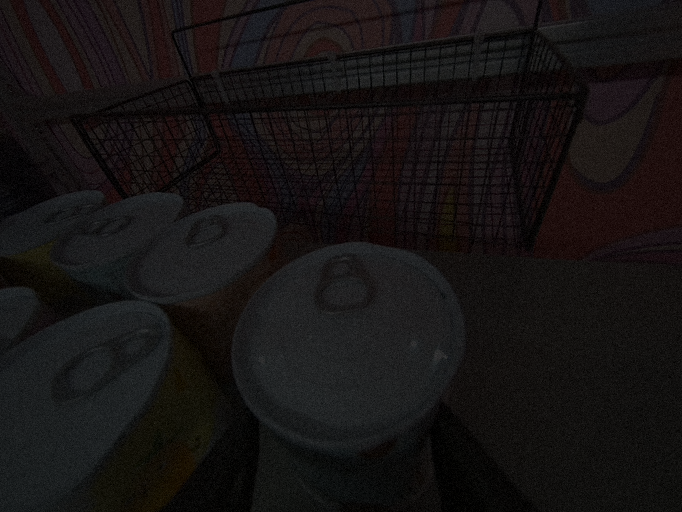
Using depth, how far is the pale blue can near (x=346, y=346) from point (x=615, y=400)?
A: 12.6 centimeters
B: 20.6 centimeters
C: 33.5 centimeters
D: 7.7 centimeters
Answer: A
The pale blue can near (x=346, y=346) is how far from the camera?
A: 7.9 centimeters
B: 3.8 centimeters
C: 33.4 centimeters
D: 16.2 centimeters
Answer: A
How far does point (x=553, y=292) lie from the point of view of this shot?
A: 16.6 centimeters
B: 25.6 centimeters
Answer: A
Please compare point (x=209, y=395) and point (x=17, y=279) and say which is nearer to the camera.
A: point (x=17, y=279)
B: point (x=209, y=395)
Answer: B
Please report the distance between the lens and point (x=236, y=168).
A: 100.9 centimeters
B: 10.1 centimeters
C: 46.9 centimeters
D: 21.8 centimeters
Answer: C
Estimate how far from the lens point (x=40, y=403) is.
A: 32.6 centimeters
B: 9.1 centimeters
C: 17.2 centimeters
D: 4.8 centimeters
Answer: B
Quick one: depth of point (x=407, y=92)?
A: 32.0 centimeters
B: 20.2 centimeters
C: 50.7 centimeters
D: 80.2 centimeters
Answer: A
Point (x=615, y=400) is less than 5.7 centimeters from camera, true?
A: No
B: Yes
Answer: A
